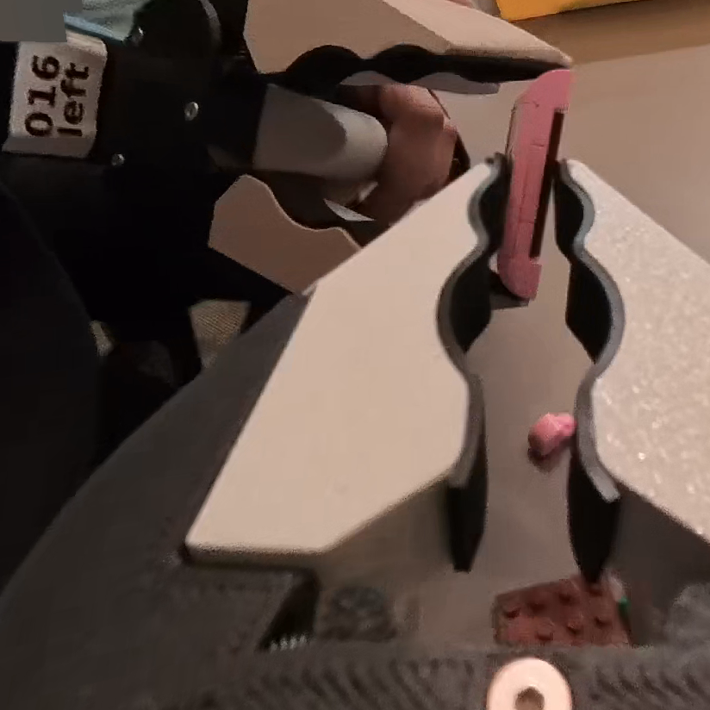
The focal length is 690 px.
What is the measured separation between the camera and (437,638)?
0.680 ft

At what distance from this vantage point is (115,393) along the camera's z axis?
0.322 metres

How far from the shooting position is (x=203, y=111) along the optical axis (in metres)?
0.209

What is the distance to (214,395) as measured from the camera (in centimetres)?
8.9

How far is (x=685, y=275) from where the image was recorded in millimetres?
90

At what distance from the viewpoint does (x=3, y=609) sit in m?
0.074

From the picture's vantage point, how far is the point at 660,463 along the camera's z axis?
2.74 inches

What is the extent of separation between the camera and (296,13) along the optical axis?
0.181 m

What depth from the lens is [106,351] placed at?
1.155 ft
